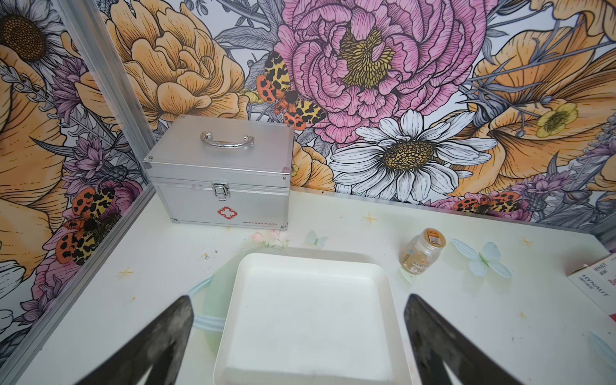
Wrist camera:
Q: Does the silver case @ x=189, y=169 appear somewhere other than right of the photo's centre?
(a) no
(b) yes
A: (b)
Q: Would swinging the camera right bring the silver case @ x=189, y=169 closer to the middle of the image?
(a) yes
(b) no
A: (b)
